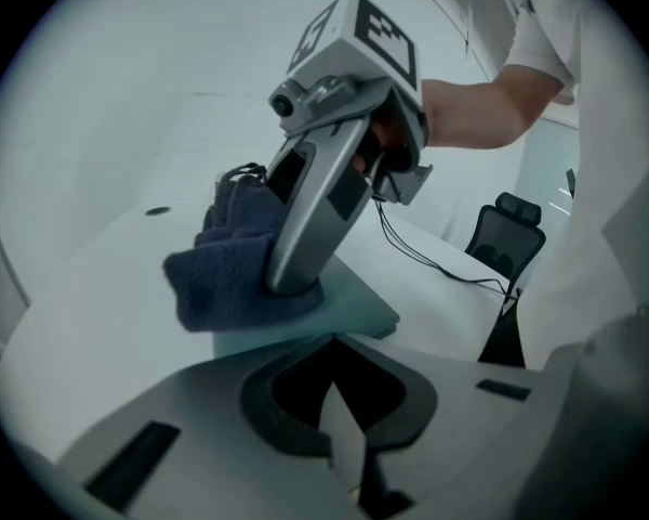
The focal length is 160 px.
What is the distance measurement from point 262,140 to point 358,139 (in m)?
0.509

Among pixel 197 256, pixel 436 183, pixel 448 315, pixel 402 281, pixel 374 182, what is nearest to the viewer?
pixel 197 256

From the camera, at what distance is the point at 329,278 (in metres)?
0.172

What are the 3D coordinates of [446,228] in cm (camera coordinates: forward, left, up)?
(115.7, -102.0, 26.4)

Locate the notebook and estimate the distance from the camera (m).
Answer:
(352, 309), 0.141 m

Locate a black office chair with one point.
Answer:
[508,234]

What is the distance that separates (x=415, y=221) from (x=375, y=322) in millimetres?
1010

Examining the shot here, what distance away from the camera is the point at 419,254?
33.6cm

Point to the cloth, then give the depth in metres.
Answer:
[228, 272], 0.086 metres

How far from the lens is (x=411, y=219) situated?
906 mm

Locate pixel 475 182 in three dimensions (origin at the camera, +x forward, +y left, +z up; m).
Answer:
(1.068, -1.380, 0.703)

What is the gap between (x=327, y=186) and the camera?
82 mm

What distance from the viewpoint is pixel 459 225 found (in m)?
1.256

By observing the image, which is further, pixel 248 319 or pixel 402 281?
pixel 402 281

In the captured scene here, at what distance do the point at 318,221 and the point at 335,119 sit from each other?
2.82 inches

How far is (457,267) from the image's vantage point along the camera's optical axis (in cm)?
32.0

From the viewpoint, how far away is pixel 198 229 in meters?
0.253

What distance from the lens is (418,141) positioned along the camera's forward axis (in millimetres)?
88

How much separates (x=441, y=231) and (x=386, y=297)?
1331 millimetres

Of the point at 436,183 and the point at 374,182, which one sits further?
the point at 436,183
